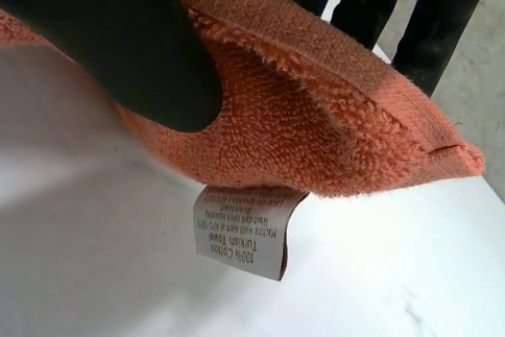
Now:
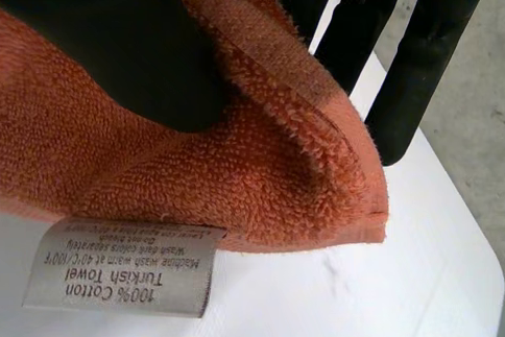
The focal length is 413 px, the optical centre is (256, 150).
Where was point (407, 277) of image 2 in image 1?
[488, 312]
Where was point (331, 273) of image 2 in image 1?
[416, 322]
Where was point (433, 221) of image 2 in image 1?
[495, 244]
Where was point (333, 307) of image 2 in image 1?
out of view
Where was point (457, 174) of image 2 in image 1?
[504, 190]
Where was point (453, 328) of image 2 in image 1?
out of view
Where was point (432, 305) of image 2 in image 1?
out of view
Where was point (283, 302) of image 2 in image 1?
out of view
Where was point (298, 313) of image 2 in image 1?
out of view
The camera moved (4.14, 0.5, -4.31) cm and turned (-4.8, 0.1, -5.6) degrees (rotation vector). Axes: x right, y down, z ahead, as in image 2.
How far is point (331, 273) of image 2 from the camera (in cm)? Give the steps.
In image 1: (416, 322)
Lens distortion: small
Without the rotation = (416, 322) rotated by (4.8, -0.1, 5.6) degrees = (395, 297)
Shift in x = 395 − 331 = 64 px
Pixels from centre = 395 − 256 = 139 px
Depth = (focal length × move right − pixels from centre × move ahead) / shift = (413 × 4.14 − 139 × (-4.31)) / 64 = (1709.82 − (-599.09)) / 64 = 2308.91 / 64 = 36.1 cm
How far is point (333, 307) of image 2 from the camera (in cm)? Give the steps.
In image 1: out of view, so can't triangulate
Depth ≈ 34.1 cm
